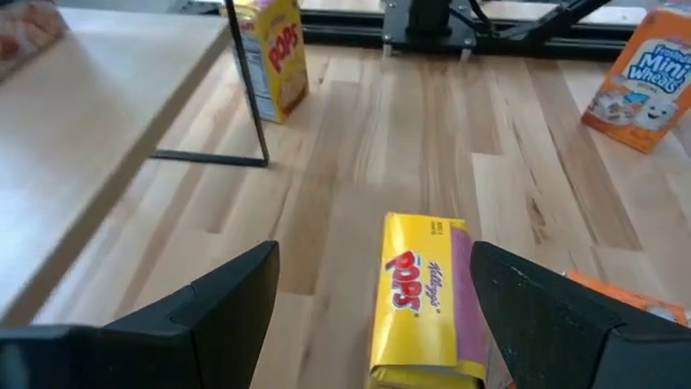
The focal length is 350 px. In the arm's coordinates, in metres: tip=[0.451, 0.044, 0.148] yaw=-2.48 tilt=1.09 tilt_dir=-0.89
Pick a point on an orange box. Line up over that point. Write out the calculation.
Orange box: pixel (641, 101)
Where the gripper would land: (377, 305)
Offset right in the image ~ 0.274 m
Offset up in the image ~ 0.240 m
Image right, in the arm's axes = (cos(yaw), sin(yaw)) = (cos(-2.48), sin(-2.48)) = (-0.789, -0.614)
Image up, in the arm's axes = (-sin(yaw), cos(yaw)) = (0.614, -0.789)
Move = offset right * image right + offset up * image up = 0.274 * (-0.789, -0.614) + 0.240 * (0.614, -0.789) = (-0.069, -0.358) m
Goal = tip + move = (0.451, 0.044) + (-0.069, -0.358) = (0.382, -0.314) m
Length of the move = sqrt((-0.069)**2 + (-0.358)**2) = 0.365 m
Lined up already (within 0.02 m)? 0.365 >= 0.02, so no
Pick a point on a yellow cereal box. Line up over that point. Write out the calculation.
Yellow cereal box: pixel (428, 346)
Where the gripper would land: (377, 305)
Offset right in the image ~ 0.017 m
Offset up in the image ~ -0.016 m
Image right, in the arm's axes = (cos(yaw), sin(yaw)) = (cos(-2.48), sin(-2.48)) = (-0.789, -0.614)
Image up, in the arm's axes = (-sin(yaw), cos(yaw)) = (0.614, -0.789)
Move = offset right * image right + offset up * image up = 0.017 * (-0.789, -0.614) + (-0.016) * (0.614, -0.789) = (-0.023, 0.002) m
Goal = tip + move = (0.451, 0.044) + (-0.023, 0.002) = (0.428, 0.046) m
Length of the move = sqrt((-0.023)**2 + 0.002**2) = 0.023 m
Lined up already (within 0.02 m)? 0.023 >= 0.02, so no
